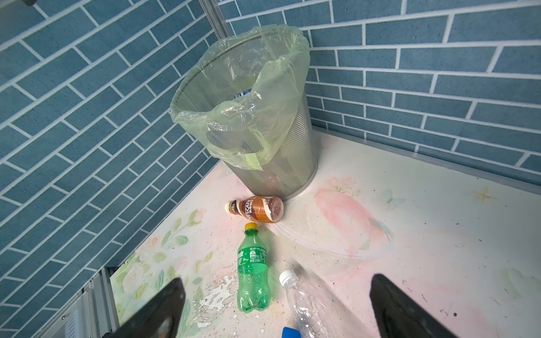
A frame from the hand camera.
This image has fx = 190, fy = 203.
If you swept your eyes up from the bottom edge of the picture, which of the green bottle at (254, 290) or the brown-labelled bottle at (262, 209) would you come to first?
the green bottle

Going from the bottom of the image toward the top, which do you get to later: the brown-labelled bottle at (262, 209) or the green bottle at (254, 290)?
the brown-labelled bottle

